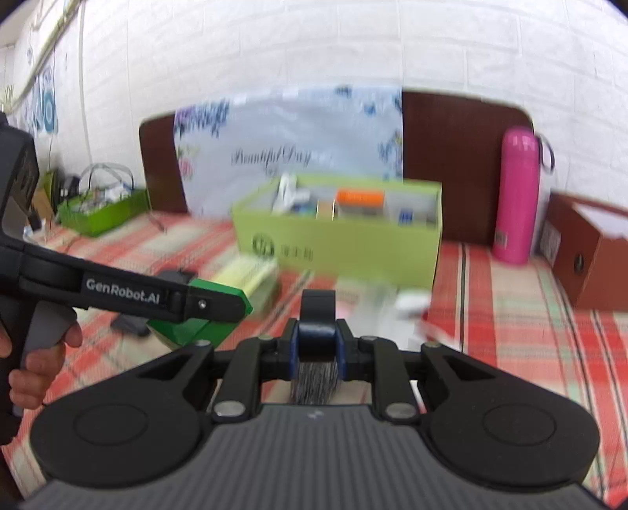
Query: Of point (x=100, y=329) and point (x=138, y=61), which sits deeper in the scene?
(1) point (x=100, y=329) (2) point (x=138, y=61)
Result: (2) point (x=138, y=61)
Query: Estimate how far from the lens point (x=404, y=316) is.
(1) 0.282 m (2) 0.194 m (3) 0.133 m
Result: (1) 0.282 m
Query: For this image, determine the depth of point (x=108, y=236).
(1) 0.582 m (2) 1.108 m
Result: (1) 0.582 m
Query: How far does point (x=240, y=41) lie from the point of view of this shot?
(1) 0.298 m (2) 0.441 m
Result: (2) 0.441 m
